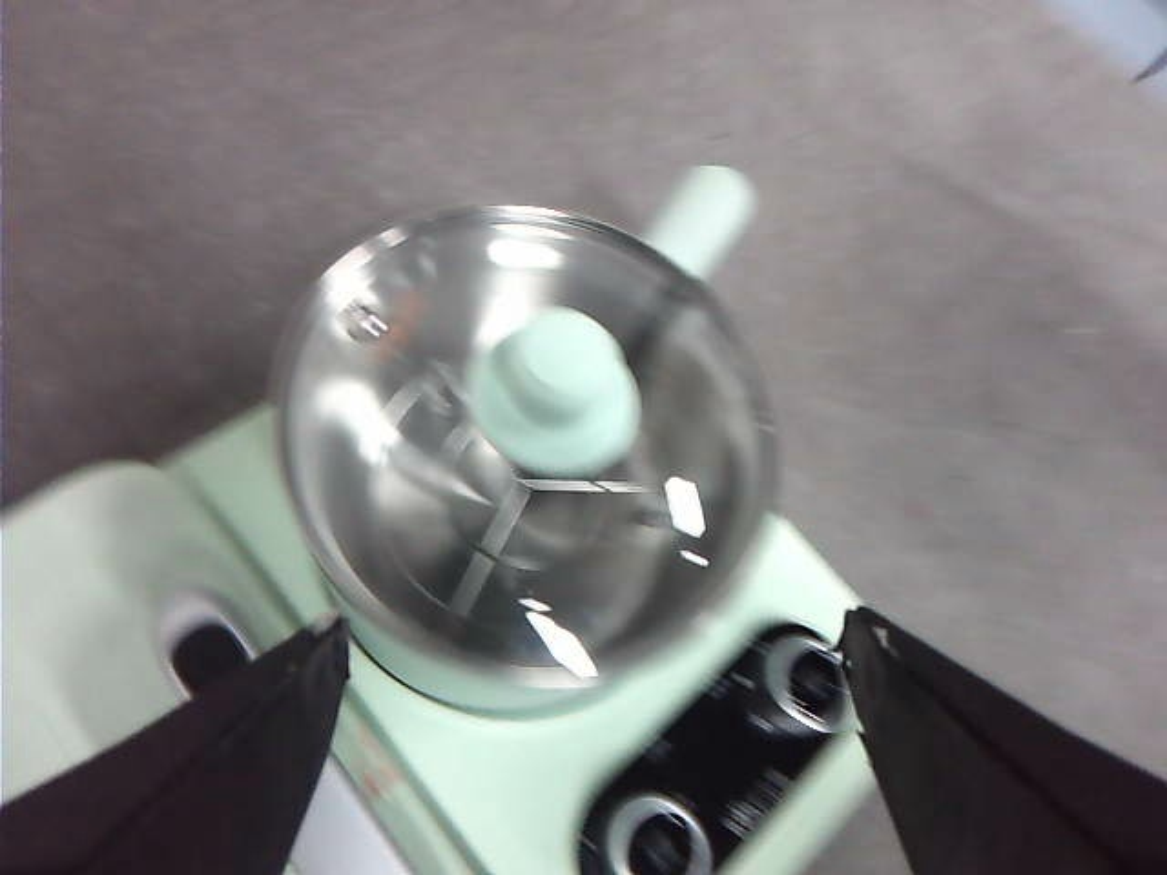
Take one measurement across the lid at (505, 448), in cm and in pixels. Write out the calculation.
True size ≈ 15.2 cm
Endpoints: (314, 551), (729, 329)
Size in the image = √((729 - 314)² + (551 - 329)²) = 471 px
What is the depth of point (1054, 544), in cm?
45.5
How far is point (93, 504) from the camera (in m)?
0.27
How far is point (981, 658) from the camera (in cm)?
41.7
